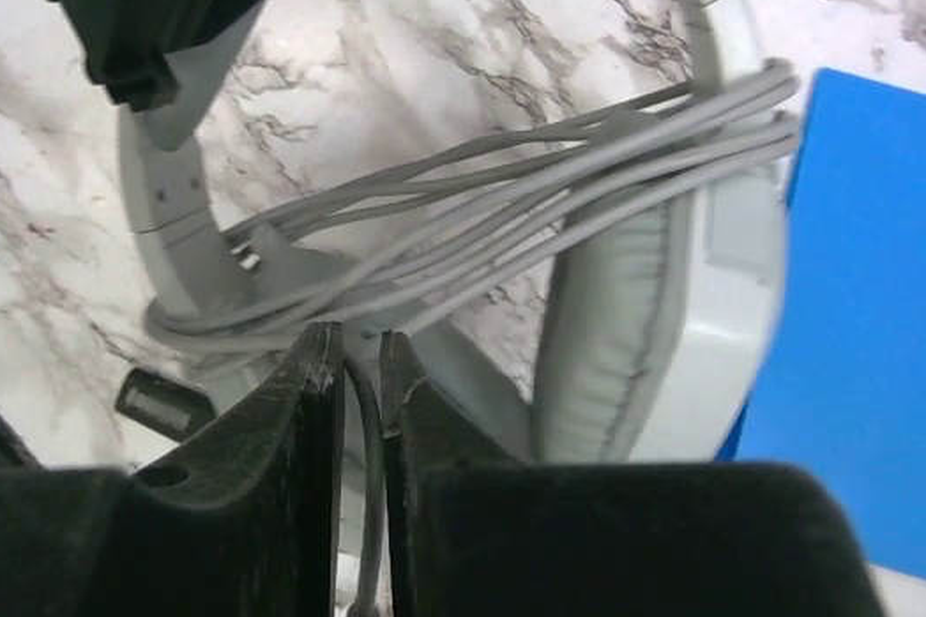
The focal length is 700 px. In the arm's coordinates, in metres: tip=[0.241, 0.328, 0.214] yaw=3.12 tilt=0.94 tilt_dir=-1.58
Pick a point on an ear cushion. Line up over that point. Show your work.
Ear cushion: at (617, 336)
Spot straight below the gripper: (392, 320)
Error right in the picture ≈ 0.058 m
Error up in the picture ≈ 0.001 m
Picture right, in the arm's axes = (cos(yaw), sin(yaw)) = (cos(3.12), sin(3.12)) = (-1.000, 0.022)
Picture up, in the arm's axes = (-sin(yaw), cos(yaw)) = (-0.022, -1.000)
Move = error right × picture right + error up × picture up = 0.058 × (-1.000, 0.022) + 0.001 × (-0.022, -1.000) = (-0.058, 0.000) m
Target = tip + move = (0.241, 0.328) + (-0.058, 0.000) = (0.183, 0.328) m
Distance to move = √((-0.058)² + 0.000²) = 0.058 m
Lined up before moving (within 0.02 m)? 0.058 ≥ 0.02, so no
